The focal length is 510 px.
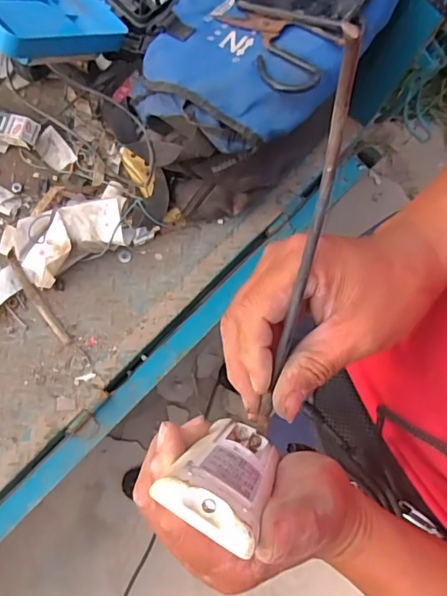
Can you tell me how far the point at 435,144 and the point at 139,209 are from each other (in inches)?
42.34

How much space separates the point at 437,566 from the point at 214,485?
17.9 cm

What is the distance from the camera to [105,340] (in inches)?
32.41

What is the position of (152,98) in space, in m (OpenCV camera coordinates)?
(-0.104, -0.269, 0.710)

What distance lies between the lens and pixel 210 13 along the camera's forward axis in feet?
2.383

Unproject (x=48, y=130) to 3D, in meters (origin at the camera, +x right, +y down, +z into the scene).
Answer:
(-0.316, -0.293, 0.890)

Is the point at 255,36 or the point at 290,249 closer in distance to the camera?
the point at 290,249

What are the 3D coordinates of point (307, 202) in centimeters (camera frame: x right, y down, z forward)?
(13.9, -16.2, 93.2)

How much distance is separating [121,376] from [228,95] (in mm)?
451

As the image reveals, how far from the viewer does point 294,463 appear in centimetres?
27.8

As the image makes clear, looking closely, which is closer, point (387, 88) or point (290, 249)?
point (290, 249)

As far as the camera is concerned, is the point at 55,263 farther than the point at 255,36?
Yes

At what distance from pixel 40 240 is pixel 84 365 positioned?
0.715 feet

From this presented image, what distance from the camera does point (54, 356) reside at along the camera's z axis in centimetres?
80.4

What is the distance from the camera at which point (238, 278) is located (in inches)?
35.02

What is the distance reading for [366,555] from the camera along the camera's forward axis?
29.0 centimetres

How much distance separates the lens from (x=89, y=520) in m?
1.235

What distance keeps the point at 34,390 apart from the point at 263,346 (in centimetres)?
61.7

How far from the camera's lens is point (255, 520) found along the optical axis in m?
0.199

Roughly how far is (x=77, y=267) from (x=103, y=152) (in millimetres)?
210

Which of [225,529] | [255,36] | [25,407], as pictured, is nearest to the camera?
[225,529]

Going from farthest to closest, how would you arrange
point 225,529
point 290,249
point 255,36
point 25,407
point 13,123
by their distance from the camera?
point 13,123 → point 25,407 → point 255,36 → point 290,249 → point 225,529

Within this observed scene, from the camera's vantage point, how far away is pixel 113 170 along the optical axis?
0.882 m
